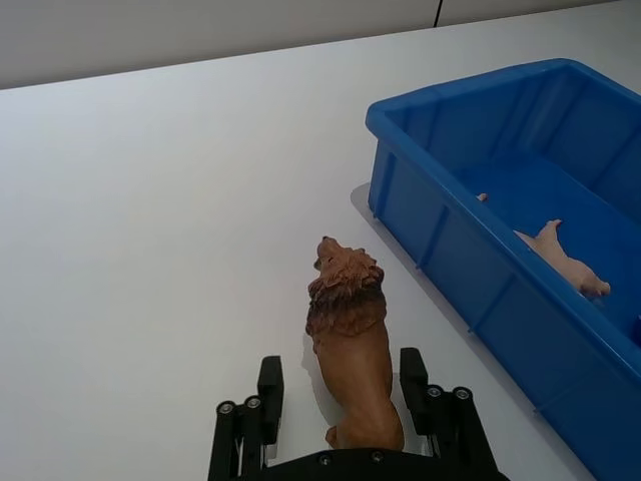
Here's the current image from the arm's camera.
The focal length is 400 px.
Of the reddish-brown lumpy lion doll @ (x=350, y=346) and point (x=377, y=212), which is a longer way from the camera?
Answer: Point (x=377, y=212)
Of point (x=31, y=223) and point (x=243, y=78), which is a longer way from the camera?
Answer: Point (x=243, y=78)
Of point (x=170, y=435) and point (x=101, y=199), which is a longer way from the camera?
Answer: Point (x=101, y=199)
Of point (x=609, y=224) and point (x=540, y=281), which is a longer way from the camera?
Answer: Point (x=609, y=224)
